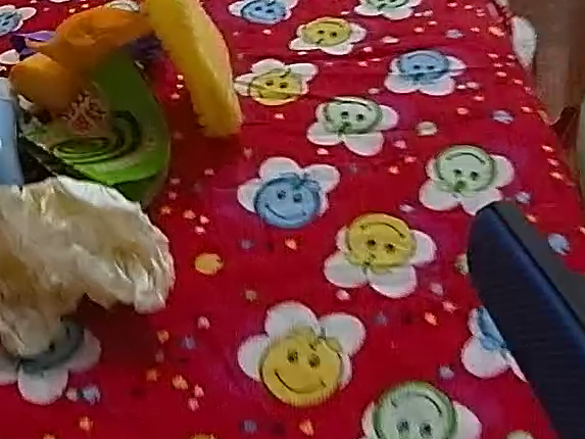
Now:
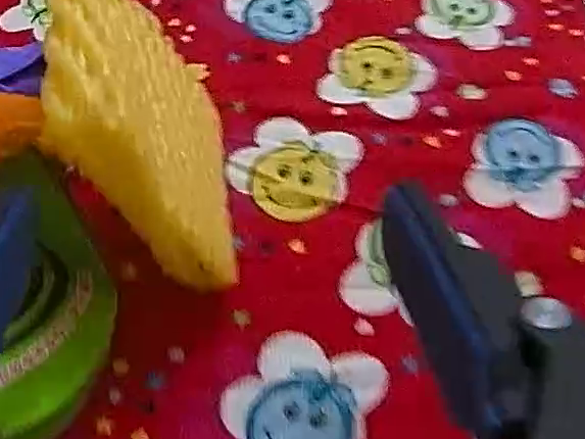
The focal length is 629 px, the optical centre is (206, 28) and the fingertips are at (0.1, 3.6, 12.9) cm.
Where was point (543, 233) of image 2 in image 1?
[436, 102]
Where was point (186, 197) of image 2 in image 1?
[221, 76]
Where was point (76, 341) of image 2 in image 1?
[148, 160]
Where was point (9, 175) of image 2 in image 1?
[113, 63]
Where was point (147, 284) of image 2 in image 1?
[188, 141]
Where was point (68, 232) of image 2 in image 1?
[144, 97]
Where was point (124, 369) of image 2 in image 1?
[176, 182]
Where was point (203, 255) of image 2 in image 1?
[228, 109]
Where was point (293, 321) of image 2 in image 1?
[279, 150]
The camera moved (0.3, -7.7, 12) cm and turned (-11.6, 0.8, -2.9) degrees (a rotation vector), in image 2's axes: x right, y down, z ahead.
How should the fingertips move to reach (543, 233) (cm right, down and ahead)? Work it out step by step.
In image 1: (436, 102)
Lens distortion: too large to triangulate
Depth ≈ 15.9 cm
Right of the camera ≈ 9.9 cm
Down from the camera ≈ 6.0 cm
From the fingertips = (right, down, depth) − fingertips = (9.9, 6.0, 15.9) − (0.1, 3.6, 12.9) = (9.8, 2.4, 3.0) cm
Would the fingertips close on that exact spot? no
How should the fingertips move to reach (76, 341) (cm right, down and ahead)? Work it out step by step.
In image 1: (148, 160)
Lens distortion: too large to triangulate
Depth ≈ 13.9 cm
Right of the camera ≈ -3.2 cm
Down from the camera ≈ 7.7 cm
From the fingertips = (right, down, depth) − fingertips = (-3.2, 7.7, 13.9) − (0.1, 3.6, 12.9) = (-3.3, 4.1, 1.0) cm
Would the fingertips close on that exact spot? no
